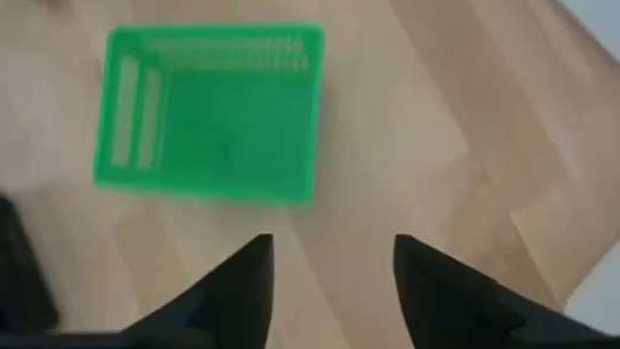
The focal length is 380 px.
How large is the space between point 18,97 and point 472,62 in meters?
0.39

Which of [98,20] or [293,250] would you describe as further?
[98,20]

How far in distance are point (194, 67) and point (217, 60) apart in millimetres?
26

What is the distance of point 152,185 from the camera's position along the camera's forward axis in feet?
0.83

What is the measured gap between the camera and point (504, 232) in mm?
249

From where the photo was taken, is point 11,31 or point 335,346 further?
point 11,31

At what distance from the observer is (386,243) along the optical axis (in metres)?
0.26

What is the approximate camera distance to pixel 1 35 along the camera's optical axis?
0.36m

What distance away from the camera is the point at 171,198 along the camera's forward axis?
0.988ft

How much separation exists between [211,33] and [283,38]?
0.05 metres

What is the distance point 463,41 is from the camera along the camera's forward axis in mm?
262

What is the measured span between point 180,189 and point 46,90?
0.20m

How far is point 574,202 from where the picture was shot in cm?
24.1

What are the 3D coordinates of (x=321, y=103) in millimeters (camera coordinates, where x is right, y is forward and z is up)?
(8, 281, 52)

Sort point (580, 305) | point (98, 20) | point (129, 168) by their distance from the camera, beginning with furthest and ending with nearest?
1. point (98, 20)
2. point (129, 168)
3. point (580, 305)

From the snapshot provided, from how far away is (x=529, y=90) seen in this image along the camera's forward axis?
0.823 ft

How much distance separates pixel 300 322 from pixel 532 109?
21.5 centimetres

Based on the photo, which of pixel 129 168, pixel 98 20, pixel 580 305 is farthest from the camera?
pixel 98 20

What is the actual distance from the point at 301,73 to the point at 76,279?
254mm

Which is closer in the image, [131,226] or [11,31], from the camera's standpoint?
[131,226]

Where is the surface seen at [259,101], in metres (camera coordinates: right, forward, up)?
(-0.039, 0.291, 0.056)

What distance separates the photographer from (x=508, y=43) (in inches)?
10.08

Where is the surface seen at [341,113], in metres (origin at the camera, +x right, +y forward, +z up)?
(0.022, 0.278, 0.044)
